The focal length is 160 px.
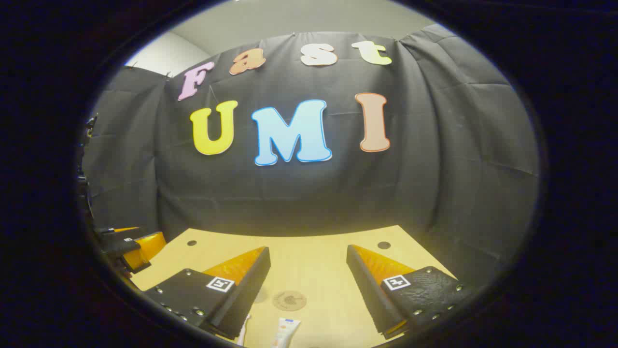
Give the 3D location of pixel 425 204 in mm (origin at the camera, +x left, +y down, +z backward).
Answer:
(-626, 161, -650)

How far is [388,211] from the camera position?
73.0 centimetres

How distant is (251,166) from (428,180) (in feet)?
2.896

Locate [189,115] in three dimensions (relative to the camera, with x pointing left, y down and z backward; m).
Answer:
(0.671, -0.398, -0.597)

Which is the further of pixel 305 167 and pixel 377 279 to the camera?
pixel 305 167

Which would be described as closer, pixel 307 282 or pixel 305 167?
pixel 307 282

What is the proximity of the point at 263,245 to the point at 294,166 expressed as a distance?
16.43 inches

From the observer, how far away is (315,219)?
0.718 m

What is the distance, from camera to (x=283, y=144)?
0.647 m

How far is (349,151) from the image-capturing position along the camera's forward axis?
2.145 feet

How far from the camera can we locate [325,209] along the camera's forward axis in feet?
2.327

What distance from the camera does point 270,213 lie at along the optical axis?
0.707 metres

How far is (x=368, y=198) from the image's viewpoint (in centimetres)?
71.0

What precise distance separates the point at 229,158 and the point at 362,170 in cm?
63.2

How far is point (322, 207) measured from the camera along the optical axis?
70.7 cm

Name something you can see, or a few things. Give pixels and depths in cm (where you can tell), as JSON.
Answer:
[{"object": "toothpaste tube", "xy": [286, 330]}, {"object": "round brown coaster", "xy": [289, 300]}, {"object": "desktop", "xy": [309, 261], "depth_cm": 48.7}]

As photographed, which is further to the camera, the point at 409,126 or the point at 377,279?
the point at 409,126

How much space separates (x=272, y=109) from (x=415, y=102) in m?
0.726
